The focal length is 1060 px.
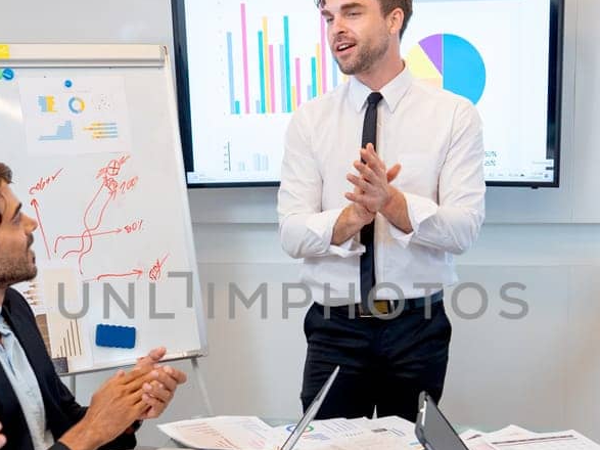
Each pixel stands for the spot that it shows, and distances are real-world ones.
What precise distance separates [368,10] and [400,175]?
469 millimetres

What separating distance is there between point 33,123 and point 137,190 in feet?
1.28

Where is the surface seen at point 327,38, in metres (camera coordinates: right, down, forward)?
(0.09, -0.62, 3.59)

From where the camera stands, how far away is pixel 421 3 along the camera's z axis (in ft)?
11.9

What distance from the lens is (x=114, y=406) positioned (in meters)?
2.02

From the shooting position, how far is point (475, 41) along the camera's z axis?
142 inches

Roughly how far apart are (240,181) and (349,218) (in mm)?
1011

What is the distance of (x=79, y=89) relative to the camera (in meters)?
3.45

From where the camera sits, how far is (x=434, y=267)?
304cm

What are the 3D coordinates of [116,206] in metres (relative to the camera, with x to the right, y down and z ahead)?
(-0.60, -0.06, 3.44)

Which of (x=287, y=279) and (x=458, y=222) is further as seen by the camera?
(x=287, y=279)

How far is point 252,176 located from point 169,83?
466mm

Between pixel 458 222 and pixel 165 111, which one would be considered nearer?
pixel 458 222

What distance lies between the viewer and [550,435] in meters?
2.23

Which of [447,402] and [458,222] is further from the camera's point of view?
[447,402]

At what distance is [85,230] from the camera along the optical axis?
11.1 ft

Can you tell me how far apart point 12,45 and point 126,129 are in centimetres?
43

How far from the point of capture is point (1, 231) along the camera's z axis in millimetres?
2164

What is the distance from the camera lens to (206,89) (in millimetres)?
3793

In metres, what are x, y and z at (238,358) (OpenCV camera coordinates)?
(-0.23, 0.51, 3.99)

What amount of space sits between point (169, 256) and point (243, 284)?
0.53 metres
